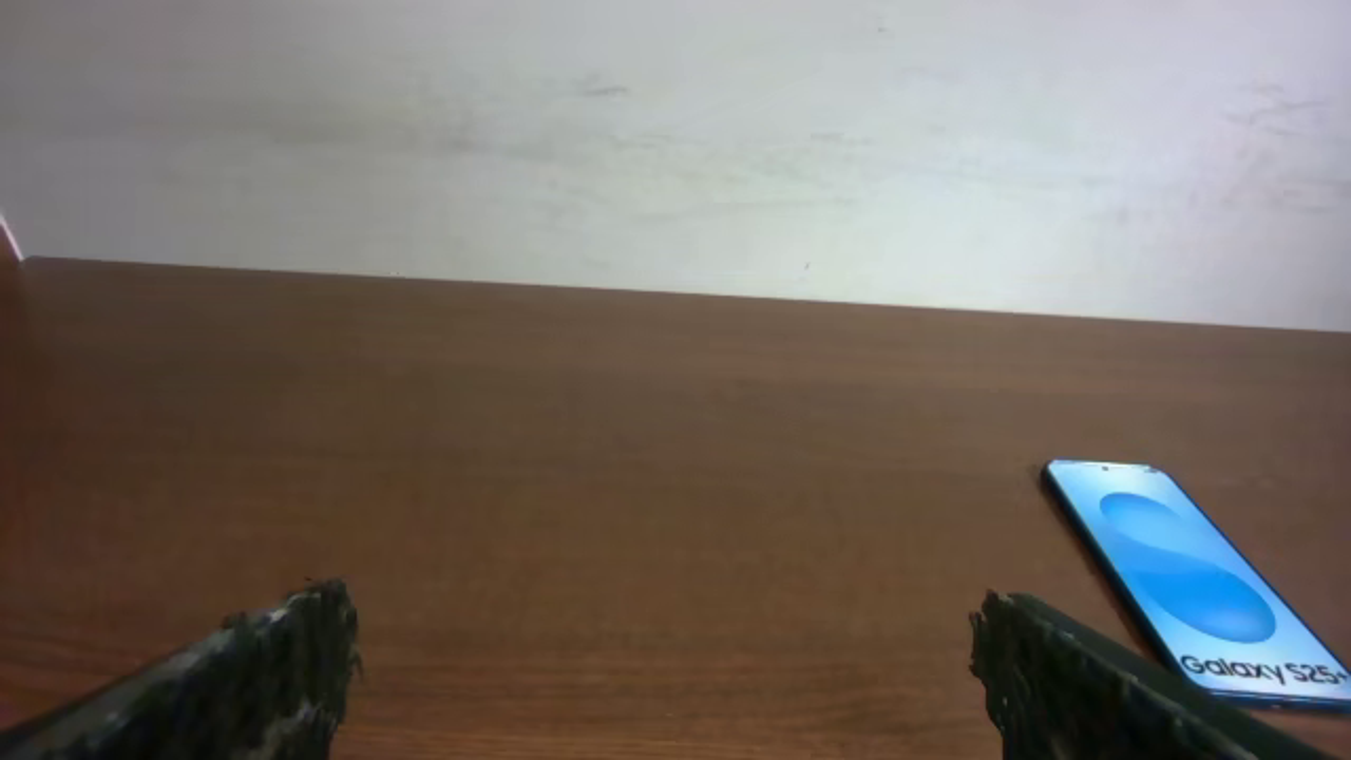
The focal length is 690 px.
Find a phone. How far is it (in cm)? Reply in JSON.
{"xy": [1227, 632], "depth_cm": 31.1}
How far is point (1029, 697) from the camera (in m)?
0.087
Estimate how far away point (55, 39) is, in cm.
53.0
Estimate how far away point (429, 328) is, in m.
0.540
